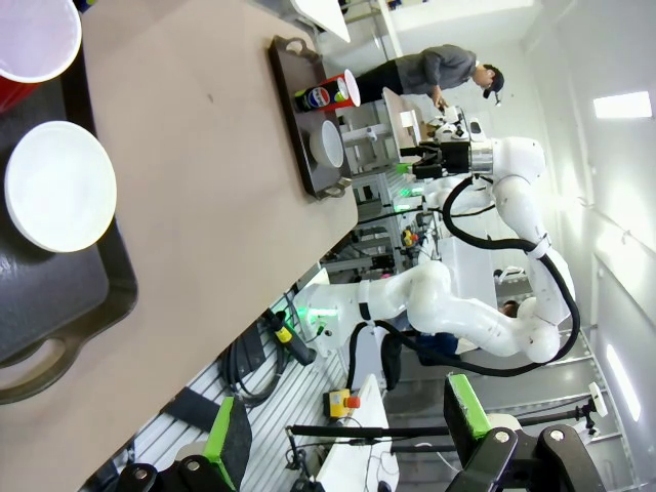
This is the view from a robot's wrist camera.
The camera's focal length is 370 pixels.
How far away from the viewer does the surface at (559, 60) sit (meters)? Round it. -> 3.1 m.
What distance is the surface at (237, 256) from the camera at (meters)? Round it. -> 0.6 m.
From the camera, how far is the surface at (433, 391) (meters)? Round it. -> 3.7 m.
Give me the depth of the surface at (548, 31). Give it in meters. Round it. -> 3.1 m.
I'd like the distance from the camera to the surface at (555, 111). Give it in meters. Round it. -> 3.6 m.
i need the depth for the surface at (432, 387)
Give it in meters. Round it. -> 3.7 m.
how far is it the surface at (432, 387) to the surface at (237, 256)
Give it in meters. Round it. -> 3.7 m.
